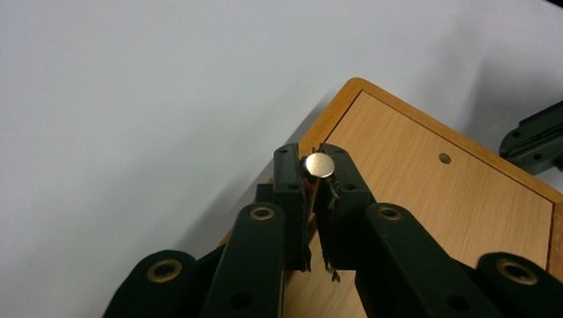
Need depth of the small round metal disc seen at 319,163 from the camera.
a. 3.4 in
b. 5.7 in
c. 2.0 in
a
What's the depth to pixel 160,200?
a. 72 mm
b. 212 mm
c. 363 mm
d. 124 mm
d
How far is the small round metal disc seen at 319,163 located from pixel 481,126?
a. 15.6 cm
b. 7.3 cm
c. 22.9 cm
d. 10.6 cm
a
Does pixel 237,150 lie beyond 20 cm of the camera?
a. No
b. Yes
a
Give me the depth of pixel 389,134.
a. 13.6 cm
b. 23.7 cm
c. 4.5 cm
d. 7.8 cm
a
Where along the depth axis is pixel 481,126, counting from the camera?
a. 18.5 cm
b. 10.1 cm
a
